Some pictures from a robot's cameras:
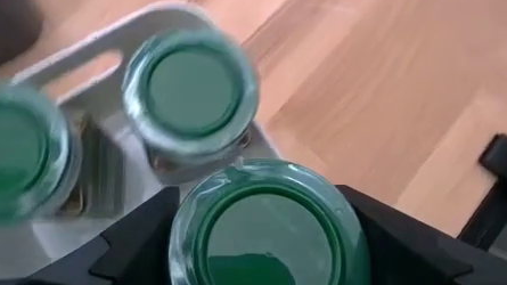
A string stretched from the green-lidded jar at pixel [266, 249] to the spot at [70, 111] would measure 14.9 centimetres.
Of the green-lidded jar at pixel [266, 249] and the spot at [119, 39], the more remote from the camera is the spot at [119, 39].
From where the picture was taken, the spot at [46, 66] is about 14.4 centimetres away.
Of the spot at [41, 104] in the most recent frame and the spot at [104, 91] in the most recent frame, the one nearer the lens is the spot at [41, 104] in the most recent frame.
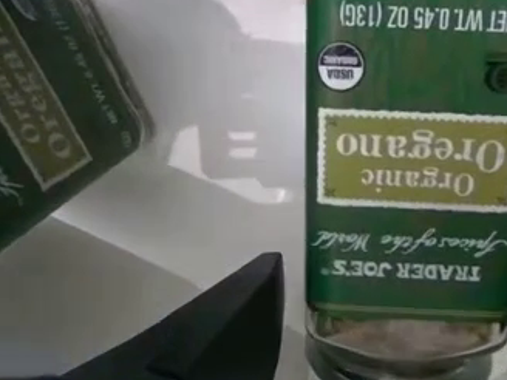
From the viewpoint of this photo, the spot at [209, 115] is 13.8 centimetres away.
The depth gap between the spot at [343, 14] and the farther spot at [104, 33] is 5.8 centimetres.
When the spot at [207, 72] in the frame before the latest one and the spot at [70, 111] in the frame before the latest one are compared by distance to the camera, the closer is the spot at [207, 72] in the frame before the latest one.
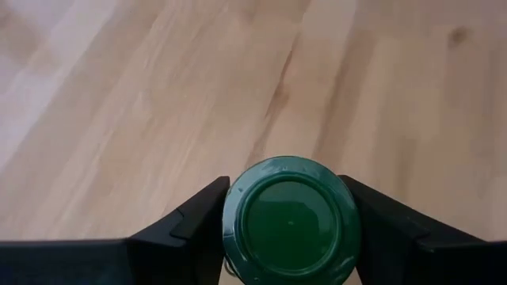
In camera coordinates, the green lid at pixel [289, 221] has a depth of 7.6 centimetres.
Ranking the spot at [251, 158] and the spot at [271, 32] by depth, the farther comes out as the spot at [271, 32].
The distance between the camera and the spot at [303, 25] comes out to 25.2 centimetres.
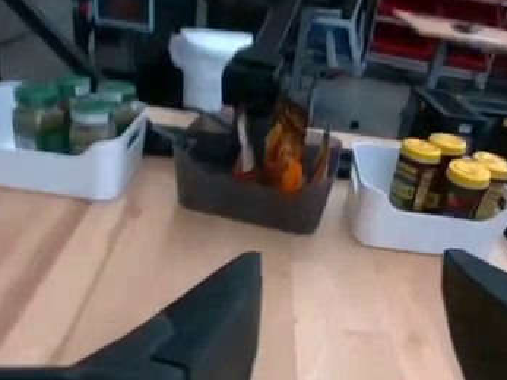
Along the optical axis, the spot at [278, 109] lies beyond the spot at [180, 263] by 8.0 centimetres.
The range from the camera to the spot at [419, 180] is 55.6 centimetres.
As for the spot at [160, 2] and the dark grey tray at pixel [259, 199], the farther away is the spot at [160, 2].
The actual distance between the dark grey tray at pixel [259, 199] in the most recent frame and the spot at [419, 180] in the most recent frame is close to 19.5 centimetres.
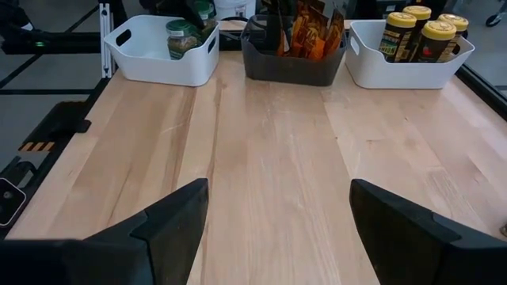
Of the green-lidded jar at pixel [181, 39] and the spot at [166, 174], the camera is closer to the spot at [166, 174].
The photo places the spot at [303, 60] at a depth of 47.2 centimetres.
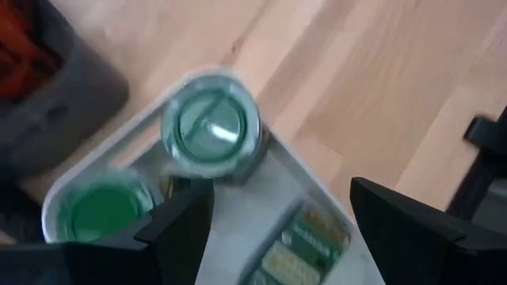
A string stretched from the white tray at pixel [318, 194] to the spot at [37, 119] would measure 20.8 centimetres.
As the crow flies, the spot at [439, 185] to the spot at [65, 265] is 25.8 centimetres.
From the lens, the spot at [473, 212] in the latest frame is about 21.3 centimetres away.
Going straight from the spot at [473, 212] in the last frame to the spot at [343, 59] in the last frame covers 17.1 centimetres.
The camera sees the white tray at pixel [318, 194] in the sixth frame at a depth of 21.7 centimetres.
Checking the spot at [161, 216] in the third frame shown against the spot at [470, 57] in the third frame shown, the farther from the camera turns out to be the spot at [470, 57] in the third frame shown.
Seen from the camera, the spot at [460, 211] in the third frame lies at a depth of 19.0 centimetres.
